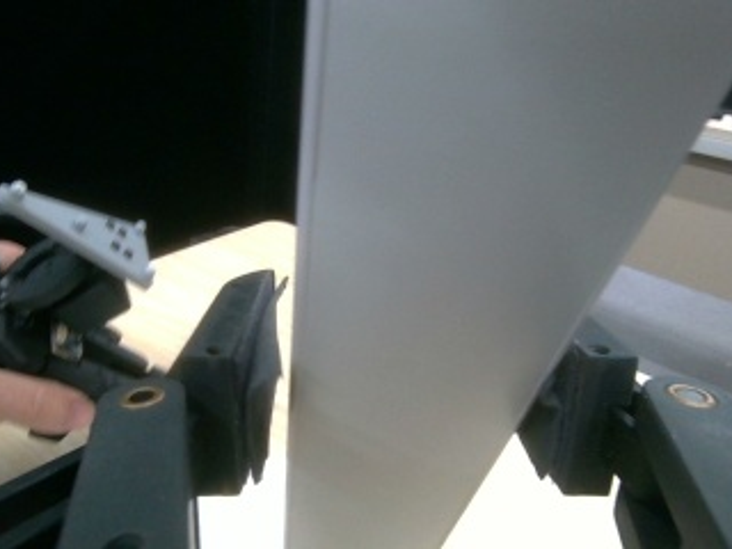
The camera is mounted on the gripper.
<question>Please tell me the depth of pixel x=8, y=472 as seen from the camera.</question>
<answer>26.4 cm</answer>
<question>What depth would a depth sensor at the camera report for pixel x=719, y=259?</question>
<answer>136.8 cm</answer>
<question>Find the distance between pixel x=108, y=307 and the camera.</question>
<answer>22.3 cm</answer>
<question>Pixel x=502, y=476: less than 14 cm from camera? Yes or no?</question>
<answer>no</answer>
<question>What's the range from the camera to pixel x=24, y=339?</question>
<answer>20.5 cm</answer>
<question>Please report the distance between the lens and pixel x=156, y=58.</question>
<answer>103.1 cm</answer>
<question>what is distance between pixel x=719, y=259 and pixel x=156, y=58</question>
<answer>148.4 cm</answer>
